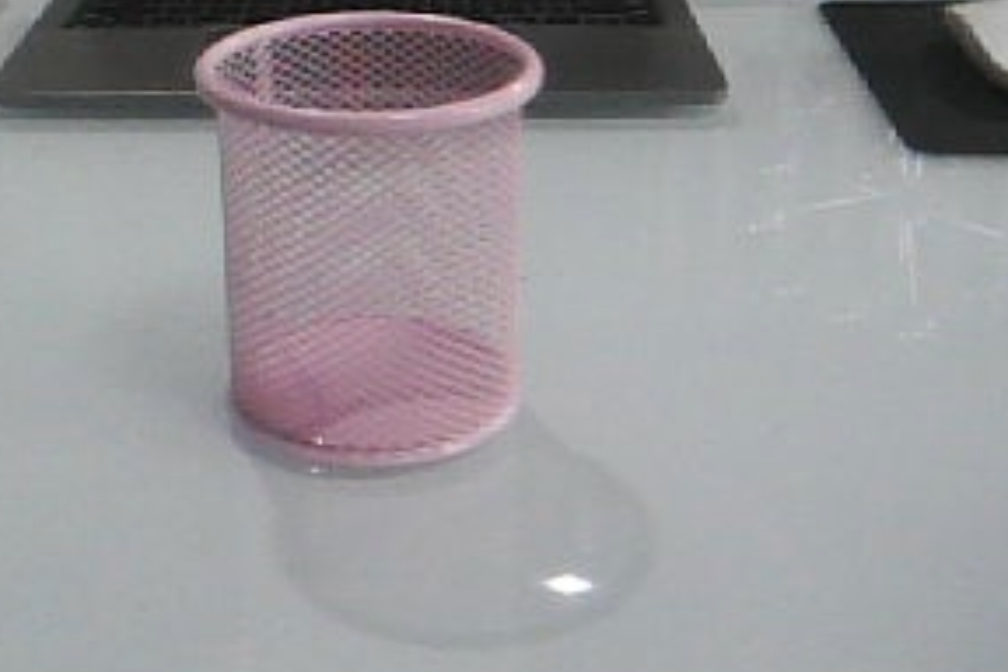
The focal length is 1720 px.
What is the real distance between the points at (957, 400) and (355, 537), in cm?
18.1
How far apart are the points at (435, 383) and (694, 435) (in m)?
0.078
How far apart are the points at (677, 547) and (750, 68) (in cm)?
39.0
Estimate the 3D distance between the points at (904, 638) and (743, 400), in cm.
11.1
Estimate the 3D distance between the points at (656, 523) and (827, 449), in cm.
6.0
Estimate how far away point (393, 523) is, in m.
0.432
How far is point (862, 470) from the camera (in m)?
0.454
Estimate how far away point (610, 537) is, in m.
0.427
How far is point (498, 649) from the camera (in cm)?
38.5
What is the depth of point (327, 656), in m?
0.385
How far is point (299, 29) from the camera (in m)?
0.480
